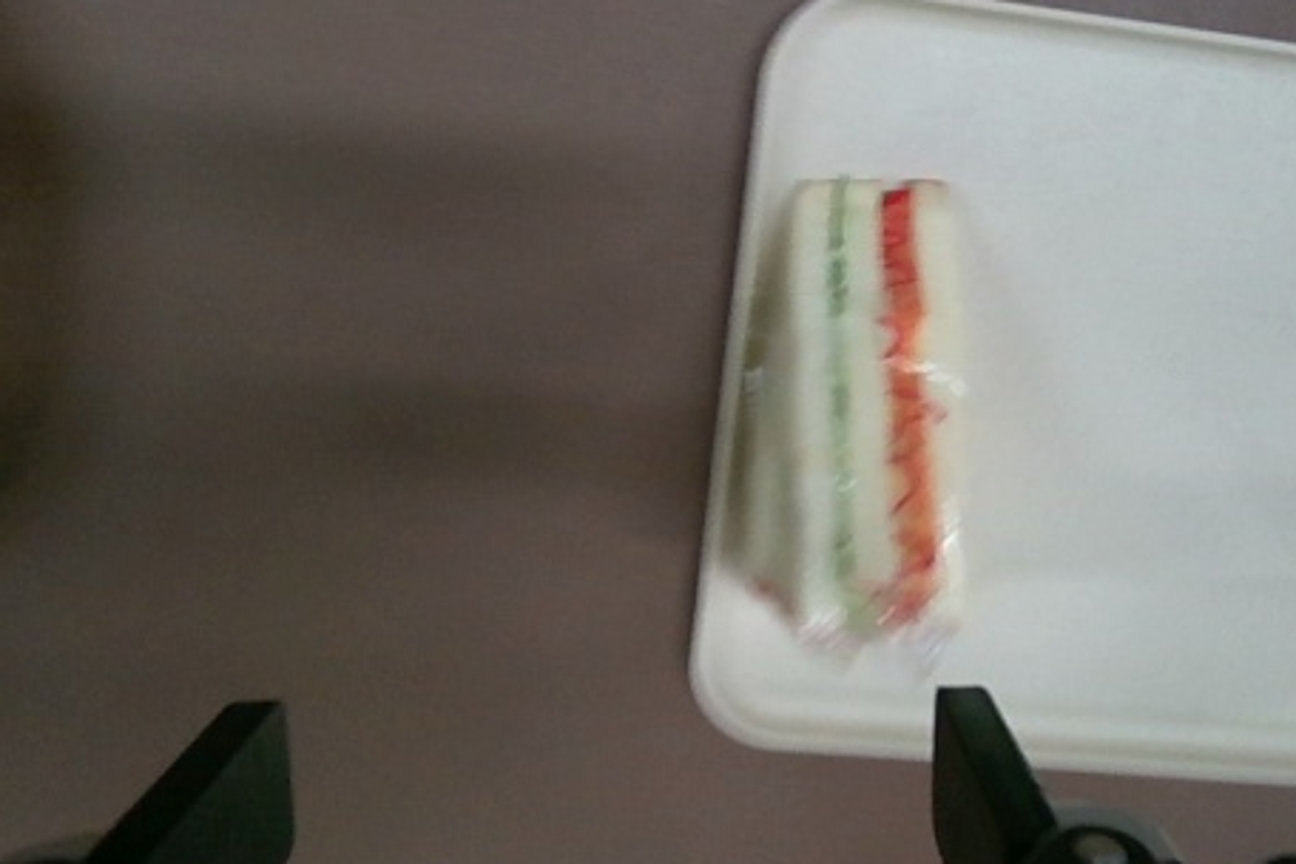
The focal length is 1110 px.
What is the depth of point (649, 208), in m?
0.360
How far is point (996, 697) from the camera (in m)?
0.404
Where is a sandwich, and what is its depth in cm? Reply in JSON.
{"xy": [859, 407], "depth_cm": 30.6}
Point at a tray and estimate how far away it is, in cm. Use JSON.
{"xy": [1223, 279], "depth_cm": 37.5}
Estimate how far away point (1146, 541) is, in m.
0.394
